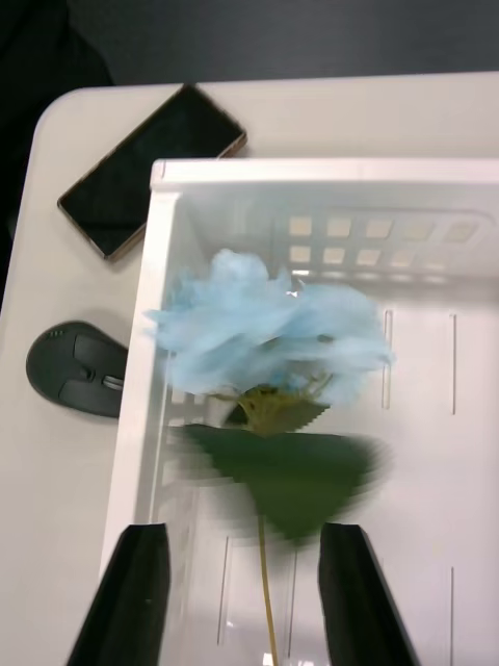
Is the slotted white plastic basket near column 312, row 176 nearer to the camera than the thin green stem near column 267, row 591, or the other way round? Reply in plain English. For the thin green stem near column 267, row 591 versus the slotted white plastic basket near column 312, row 176, closer to the camera is the slotted white plastic basket.
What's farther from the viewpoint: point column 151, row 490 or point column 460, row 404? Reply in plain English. Measured from the camera, the farther of point column 151, row 490 and point column 460, row 404 is point column 460, row 404.
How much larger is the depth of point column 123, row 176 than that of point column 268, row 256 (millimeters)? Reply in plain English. How much farther point column 123, row 176 is than point column 268, row 256 from the camera: 48 millimeters.
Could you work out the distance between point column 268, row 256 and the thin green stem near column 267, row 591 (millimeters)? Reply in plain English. The straight-line distance between point column 268, row 256 and the thin green stem near column 267, row 591 is 245 millimeters.
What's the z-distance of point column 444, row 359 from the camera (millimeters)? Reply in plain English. The distance between the lens and point column 444, row 359 is 303 millimeters.
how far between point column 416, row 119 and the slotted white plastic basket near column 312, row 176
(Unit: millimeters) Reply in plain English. The segment joining point column 416, row 119 and the slotted white plastic basket near column 312, row 176 has a length of 196 millimeters.
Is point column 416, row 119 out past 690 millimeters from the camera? No.
